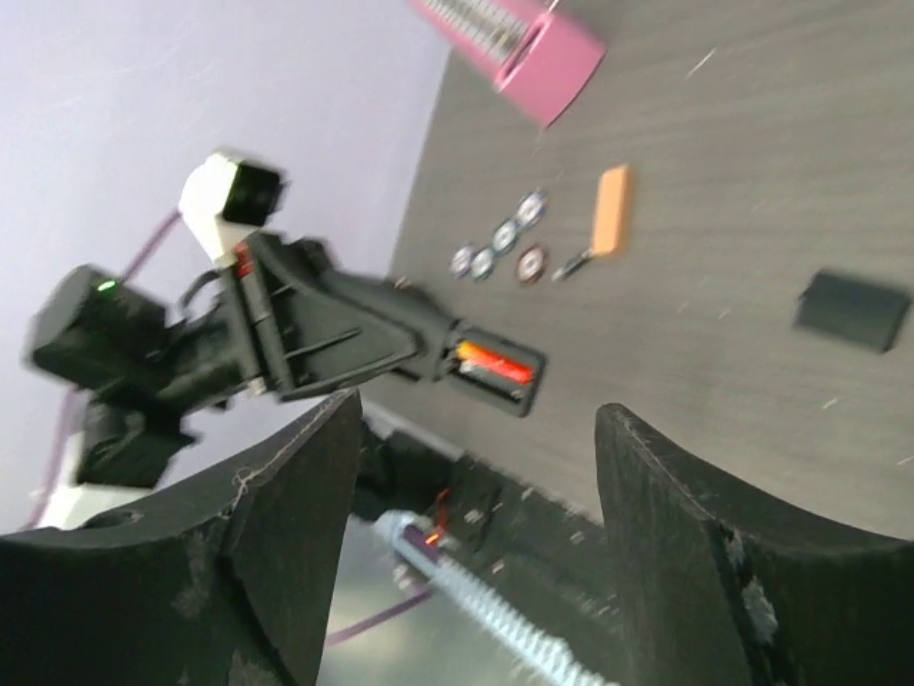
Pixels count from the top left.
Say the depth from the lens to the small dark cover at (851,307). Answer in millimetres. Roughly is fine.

approximately 357 mm

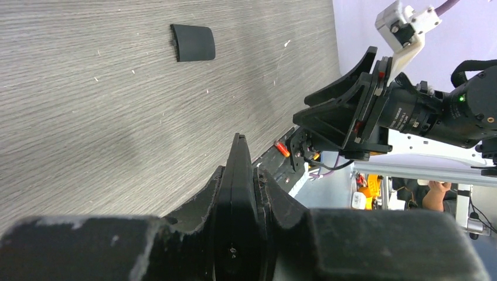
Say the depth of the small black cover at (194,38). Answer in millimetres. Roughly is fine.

approximately 283 mm

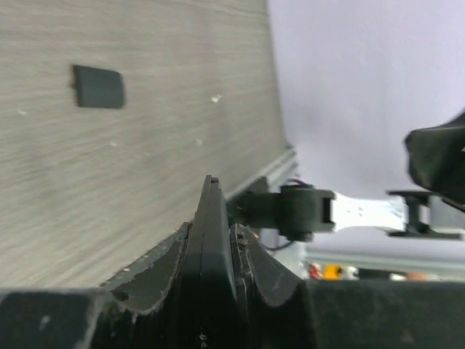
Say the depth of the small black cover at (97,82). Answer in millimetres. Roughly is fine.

approximately 327 mm

